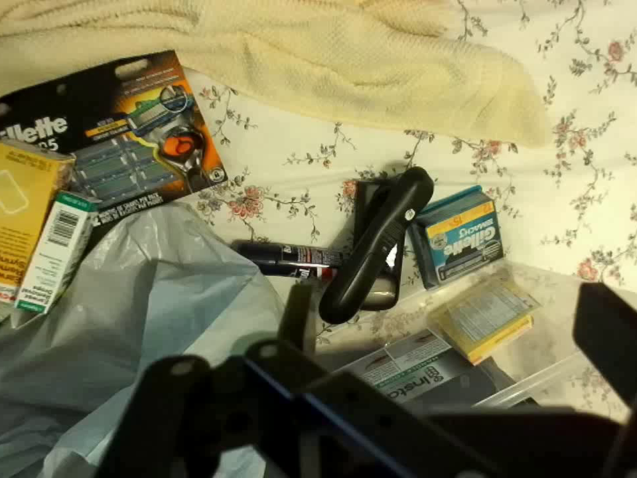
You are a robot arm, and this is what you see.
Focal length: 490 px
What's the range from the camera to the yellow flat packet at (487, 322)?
55.8 centimetres
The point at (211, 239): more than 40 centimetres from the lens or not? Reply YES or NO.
YES
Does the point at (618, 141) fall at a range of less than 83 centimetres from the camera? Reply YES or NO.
YES
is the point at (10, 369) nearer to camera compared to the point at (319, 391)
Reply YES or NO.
NO
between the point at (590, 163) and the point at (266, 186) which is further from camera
the point at (590, 163)
